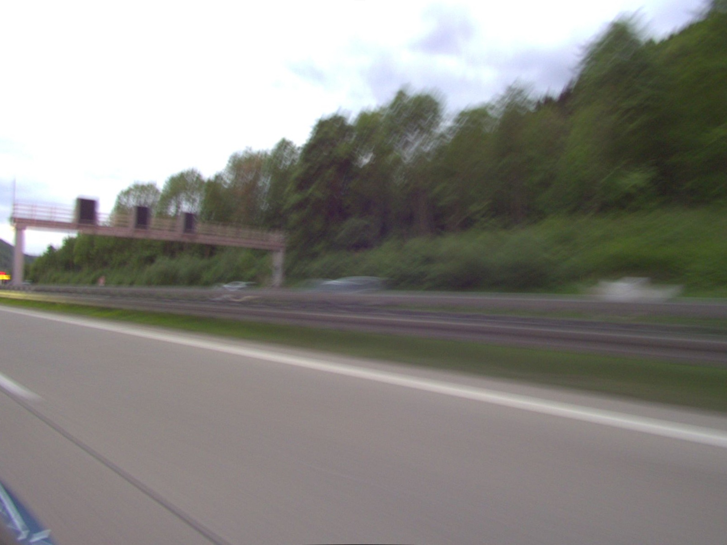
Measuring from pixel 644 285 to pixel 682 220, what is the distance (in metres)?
6.09

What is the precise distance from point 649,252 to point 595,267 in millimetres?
3415

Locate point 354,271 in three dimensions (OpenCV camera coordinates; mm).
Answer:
(-913, -67, 44373)

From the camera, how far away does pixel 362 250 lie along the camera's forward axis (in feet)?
164

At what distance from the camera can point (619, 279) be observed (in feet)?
98.6

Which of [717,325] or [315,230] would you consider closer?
[717,325]

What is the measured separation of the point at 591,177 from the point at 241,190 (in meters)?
46.6

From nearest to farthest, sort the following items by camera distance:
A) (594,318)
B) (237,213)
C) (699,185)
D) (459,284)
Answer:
(594,318), (459,284), (699,185), (237,213)

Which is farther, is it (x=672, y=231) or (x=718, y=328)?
(x=672, y=231)

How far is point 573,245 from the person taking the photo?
3398cm

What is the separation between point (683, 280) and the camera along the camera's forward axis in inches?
1056

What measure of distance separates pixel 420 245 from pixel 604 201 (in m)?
15.9

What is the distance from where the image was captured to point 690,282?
26473 millimetres

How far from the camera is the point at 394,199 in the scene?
59184mm

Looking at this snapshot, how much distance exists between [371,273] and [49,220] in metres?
25.9

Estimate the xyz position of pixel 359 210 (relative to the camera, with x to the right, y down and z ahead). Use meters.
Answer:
(-0.46, -7.23, 54.79)

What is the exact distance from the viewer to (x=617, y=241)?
31303 millimetres

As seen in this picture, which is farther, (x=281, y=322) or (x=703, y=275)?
(x=703, y=275)

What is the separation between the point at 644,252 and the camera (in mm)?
28983

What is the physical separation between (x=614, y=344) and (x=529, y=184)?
1692 inches

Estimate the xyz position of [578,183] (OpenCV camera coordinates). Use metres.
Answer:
(20.64, -8.33, 43.63)

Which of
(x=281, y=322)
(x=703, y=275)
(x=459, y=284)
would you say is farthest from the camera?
(x=459, y=284)

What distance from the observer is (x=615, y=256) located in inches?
1205
